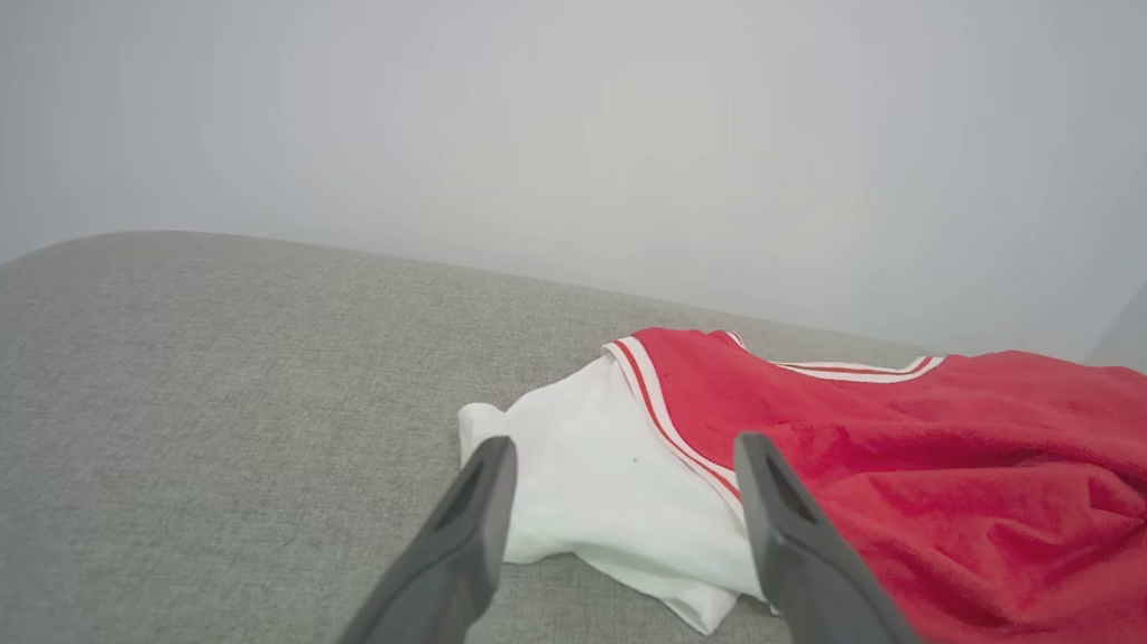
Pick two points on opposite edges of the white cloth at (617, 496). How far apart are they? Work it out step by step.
Physical size ≈ 6.3 cm
Endpoints: (534, 561), (674, 453)
Size in the image = √((674 − 534)² + (561 − 453)²) = 177 px
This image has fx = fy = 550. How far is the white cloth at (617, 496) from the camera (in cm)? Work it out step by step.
Distance from the camera = focal length × physical size / size in the image = 550 × 6.3 / 177 = 19.6 cm
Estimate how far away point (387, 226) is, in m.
0.494
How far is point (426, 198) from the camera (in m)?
0.482
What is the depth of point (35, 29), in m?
0.377
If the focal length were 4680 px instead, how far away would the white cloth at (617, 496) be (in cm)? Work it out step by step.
Distance from the camera = focal length × physical size / size in the image = 4680 × 6.3 / 177 = 166.6 cm
